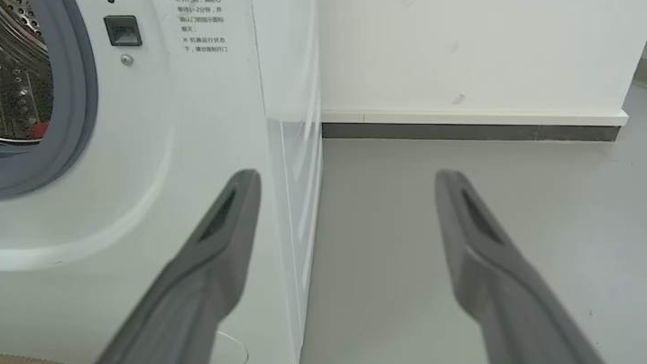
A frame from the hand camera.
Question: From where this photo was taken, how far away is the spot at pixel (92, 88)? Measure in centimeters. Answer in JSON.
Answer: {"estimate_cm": 36.0}

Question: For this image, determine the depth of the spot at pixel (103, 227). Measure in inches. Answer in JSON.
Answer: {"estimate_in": 18.0}

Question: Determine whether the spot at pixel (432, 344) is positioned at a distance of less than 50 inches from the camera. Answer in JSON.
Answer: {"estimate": true}

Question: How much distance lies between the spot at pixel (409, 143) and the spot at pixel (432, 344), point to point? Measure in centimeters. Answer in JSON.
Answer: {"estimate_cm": 52.2}

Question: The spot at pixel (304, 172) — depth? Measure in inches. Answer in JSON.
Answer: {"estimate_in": 23.8}

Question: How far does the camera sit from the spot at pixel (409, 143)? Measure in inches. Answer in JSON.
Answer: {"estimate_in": 41.6}

